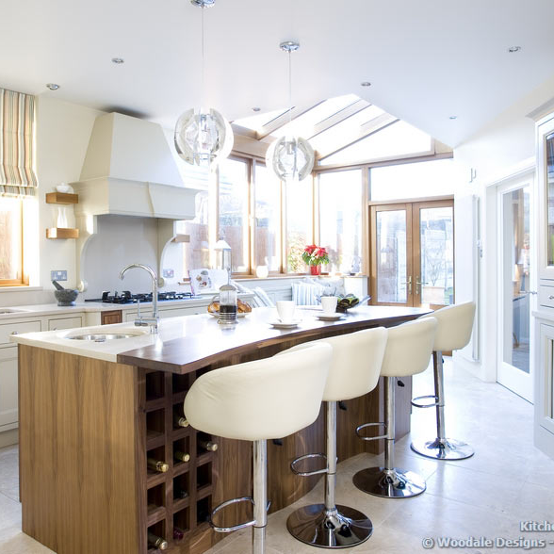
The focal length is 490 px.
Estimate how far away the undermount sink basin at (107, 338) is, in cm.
235.7
